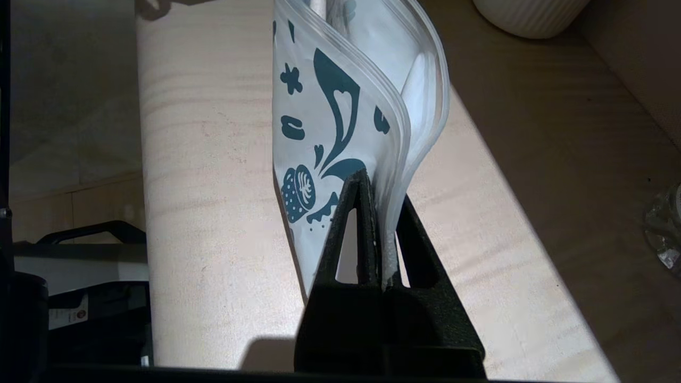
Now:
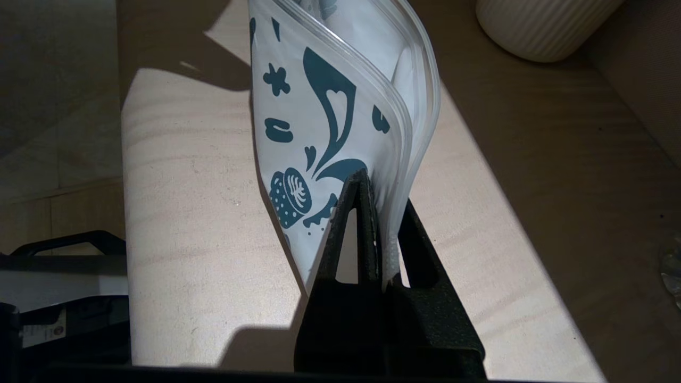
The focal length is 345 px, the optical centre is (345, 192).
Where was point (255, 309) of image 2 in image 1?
[259, 252]
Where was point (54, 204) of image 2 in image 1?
[75, 198]
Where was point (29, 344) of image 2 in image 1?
[54, 327]
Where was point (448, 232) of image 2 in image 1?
[438, 190]
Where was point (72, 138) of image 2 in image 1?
[91, 135]
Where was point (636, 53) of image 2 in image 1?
[626, 27]
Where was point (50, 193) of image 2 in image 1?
[72, 188]
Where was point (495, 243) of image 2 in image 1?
[483, 200]
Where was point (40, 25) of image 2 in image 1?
[61, 30]
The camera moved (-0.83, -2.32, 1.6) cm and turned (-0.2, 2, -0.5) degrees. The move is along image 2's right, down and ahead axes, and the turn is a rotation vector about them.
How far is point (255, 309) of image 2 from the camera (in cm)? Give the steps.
Same point in image 1: (259, 252)
Lens distortion: small
Without the rotation = (259, 252) rotated by (0.2, -2, 0.5) degrees = (246, 251)
Disparity in y = 251 - 309 = -58 px
Pixels from centre = 251 - 192 = 59 px
Depth = (focal length * move down - pixels from centre * move ahead) / disparity = (345 * (-2.32) - 59 * 1.6) / (-58) = (-800.4 - 94.4) / (-58) = -894.8 / (-58) = 15.4 cm
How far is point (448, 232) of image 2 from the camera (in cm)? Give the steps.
Same point in image 1: (438, 190)
Lens distortion: small
Without the rotation = (438, 190) rotated by (0.2, -2, 0.5) degrees = (425, 190)
Disparity in y = 190 - 232 = -42 px
Pixels from centre = 190 - 192 = -2 px
Depth = (focal length * move down - pixels from centre * move ahead) / disparity = (345 * (-2.32) - (-2) * 1.6) / (-42) = (-800.4 - (-3.2)) / (-42) = -797.2 / (-42) = 19.0 cm
